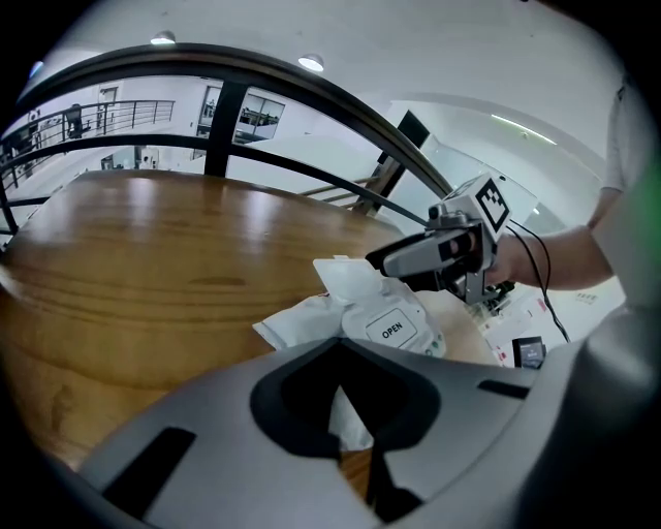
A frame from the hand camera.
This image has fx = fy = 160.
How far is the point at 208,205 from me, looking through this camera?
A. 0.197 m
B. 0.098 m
A.
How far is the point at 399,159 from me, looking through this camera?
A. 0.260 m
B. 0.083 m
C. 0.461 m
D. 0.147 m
C.
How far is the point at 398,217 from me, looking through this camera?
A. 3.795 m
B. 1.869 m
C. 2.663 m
A.
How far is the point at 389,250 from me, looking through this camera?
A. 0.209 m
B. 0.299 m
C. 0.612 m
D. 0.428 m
A.
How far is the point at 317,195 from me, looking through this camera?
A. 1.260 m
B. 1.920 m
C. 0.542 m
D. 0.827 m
B.
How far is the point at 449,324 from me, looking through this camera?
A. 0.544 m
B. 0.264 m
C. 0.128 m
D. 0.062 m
B.
